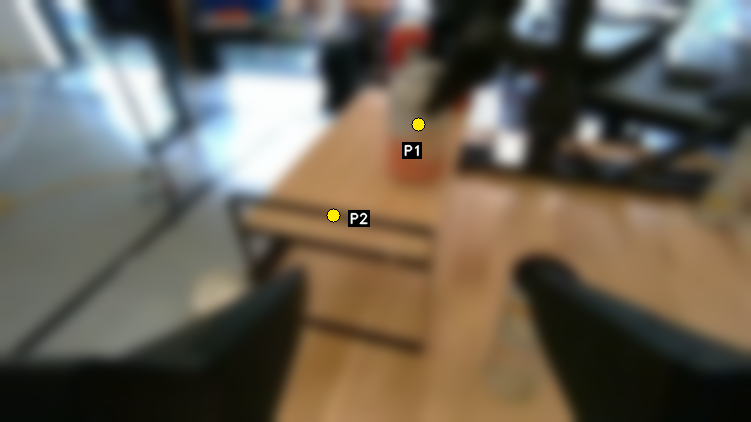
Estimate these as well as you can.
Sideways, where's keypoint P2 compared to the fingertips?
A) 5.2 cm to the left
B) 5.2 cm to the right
A) 5.2 cm to the left
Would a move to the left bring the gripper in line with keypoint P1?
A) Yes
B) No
B) No
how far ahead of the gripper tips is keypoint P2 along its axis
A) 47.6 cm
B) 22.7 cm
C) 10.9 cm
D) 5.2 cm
B) 22.7 cm
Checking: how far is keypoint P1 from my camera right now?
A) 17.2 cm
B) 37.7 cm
B) 37.7 cm
